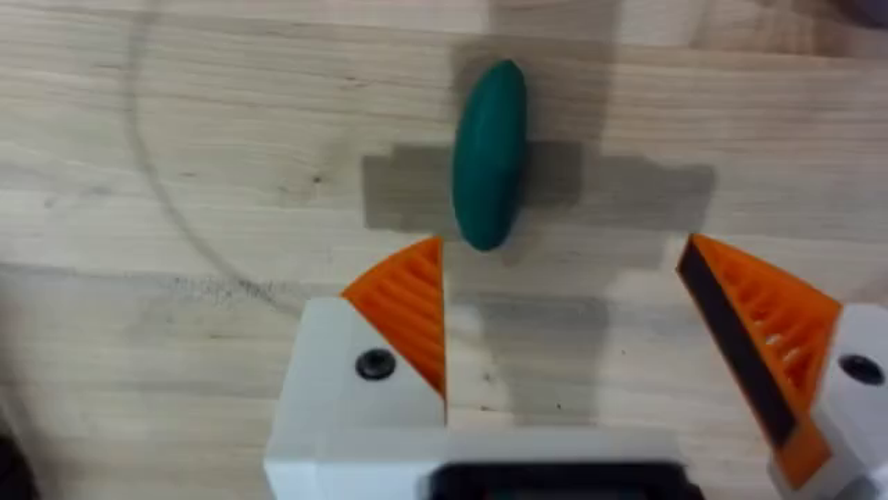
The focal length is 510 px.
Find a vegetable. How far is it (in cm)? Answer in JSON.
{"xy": [489, 153], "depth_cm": 22.9}
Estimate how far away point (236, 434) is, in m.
0.32
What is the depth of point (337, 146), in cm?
25.9
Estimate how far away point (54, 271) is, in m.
0.29
